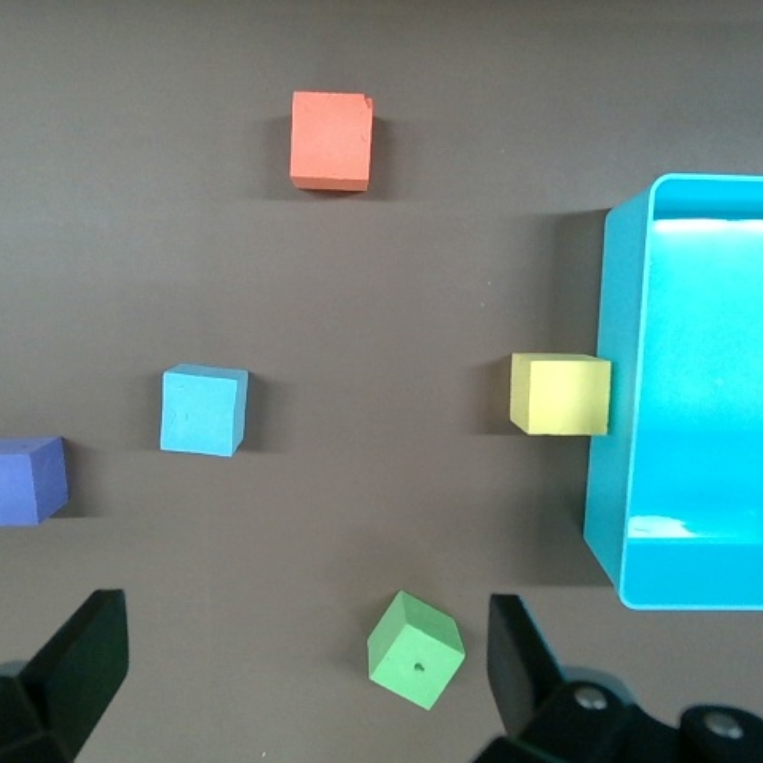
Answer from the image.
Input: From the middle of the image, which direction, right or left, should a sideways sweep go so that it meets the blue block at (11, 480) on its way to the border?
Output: left
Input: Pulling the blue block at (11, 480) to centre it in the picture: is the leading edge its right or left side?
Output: right
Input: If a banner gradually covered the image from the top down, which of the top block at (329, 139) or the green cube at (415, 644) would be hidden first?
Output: the top block
